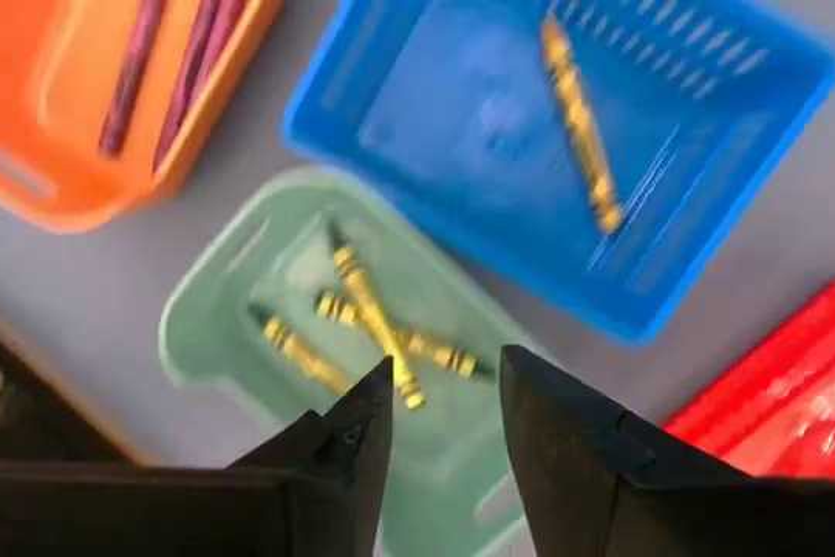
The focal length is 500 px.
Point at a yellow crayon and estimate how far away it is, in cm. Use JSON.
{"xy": [350, 269], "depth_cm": 23.4}
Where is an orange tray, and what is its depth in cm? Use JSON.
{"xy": [3, 64], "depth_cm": 21.5}
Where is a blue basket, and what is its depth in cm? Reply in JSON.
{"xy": [422, 107], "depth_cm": 22.2}
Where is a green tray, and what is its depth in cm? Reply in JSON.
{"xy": [265, 265], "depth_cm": 22.9}
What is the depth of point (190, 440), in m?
0.263
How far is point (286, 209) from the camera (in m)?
0.198
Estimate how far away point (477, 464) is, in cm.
23.4
